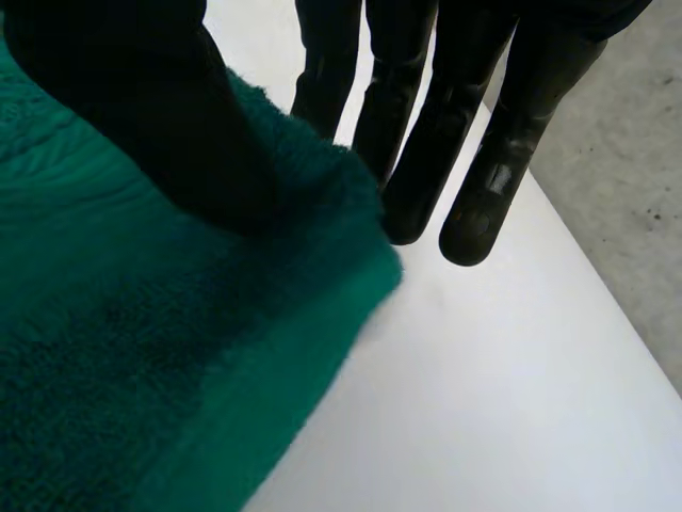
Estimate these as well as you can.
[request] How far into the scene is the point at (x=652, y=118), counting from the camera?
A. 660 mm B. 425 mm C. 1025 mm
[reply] B
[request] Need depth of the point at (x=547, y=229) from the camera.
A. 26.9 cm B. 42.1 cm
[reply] B
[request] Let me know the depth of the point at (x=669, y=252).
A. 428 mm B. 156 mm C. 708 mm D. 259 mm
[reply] A
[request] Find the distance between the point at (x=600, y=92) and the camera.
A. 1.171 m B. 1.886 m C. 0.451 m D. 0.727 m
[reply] C
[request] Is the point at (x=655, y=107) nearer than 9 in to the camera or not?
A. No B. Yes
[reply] A
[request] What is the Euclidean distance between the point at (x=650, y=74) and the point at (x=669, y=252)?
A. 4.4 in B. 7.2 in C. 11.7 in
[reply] B
